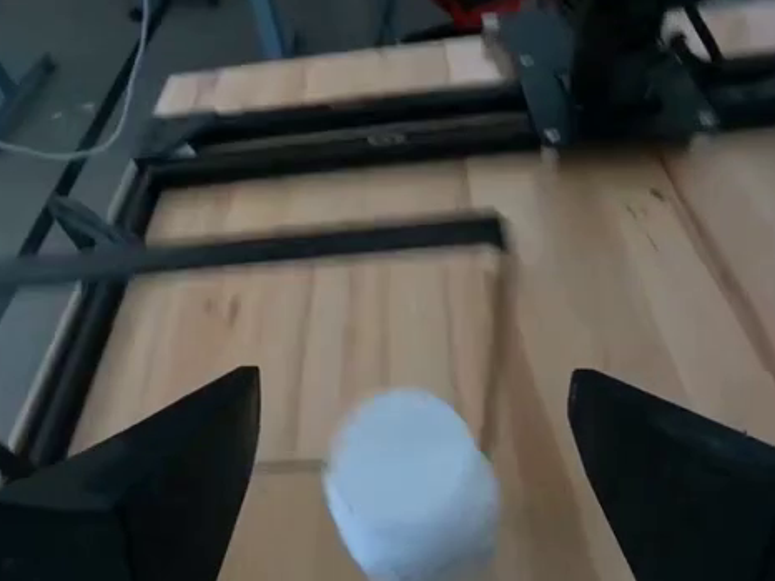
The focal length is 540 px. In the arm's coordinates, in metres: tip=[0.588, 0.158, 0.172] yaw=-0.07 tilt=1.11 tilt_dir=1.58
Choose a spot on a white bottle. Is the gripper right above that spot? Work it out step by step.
White bottle: pixel (411, 488)
Where the gripper would land: (442, 482)
Error right in the picture ≈ -0.008 m
Error up in the picture ≈ -0.002 m
Picture right, in the arm's axes = (cos(yaw), sin(yaw)) = (cos(-0.07), sin(-0.07)) = (0.998, -0.070)
Picture up, in the arm's axes = (-sin(yaw), cos(yaw)) = (0.070, 0.998)
Move = error right * picture right + error up * picture up = -0.008 * (0.998, -0.070) + (-0.002) * (0.070, 0.998) = (-0.008, -0.001) m
Target = tip + move = (0.588, 0.158) + (-0.008, -0.001) = (0.580, 0.157) m
Length of the move = sqrt((-0.008)^2 + (-0.001)^2) = 0.008 m
Lined up (within 0.02 m)? 0.008 < 0.02, so yes
